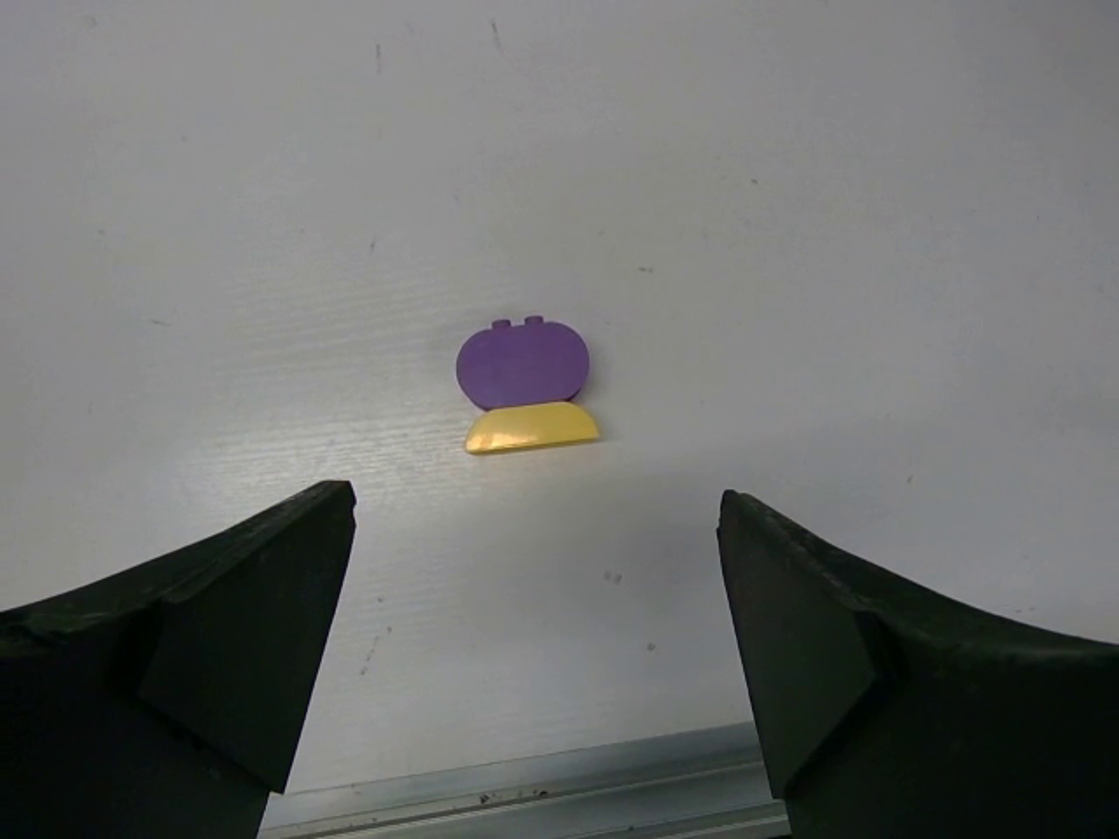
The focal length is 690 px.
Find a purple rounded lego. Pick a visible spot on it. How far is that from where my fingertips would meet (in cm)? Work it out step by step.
Where the fingertips would meet: at (531, 502), depth: about 14.9 cm
Purple rounded lego: at (511, 366), depth: about 32.6 cm
Ahead = object depth - fingertip depth = 32.6 - 14.9 = 17.7 cm
Right of the fingertips: about -1.7 cm
Down from the fingertips: about -4.5 cm
Straight-line distance = sqrt(ahead^2 + right^2 + down^2) = sqrt(17.7^2 + (-1.7)^2 + (-4.5)^2) = 18.3 cm
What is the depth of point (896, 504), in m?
0.358
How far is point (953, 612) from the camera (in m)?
0.081
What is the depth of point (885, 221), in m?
0.370
